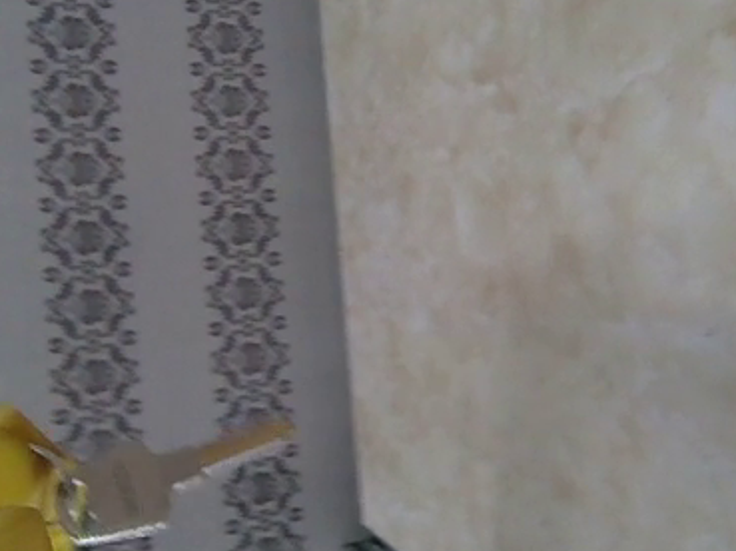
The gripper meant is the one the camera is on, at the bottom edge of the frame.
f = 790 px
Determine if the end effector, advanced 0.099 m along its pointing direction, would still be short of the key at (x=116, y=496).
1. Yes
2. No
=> 2. No
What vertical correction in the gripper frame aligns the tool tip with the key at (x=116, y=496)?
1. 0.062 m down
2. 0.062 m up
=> 1. 0.062 m down
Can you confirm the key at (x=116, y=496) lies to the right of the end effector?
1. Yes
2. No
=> 2. No
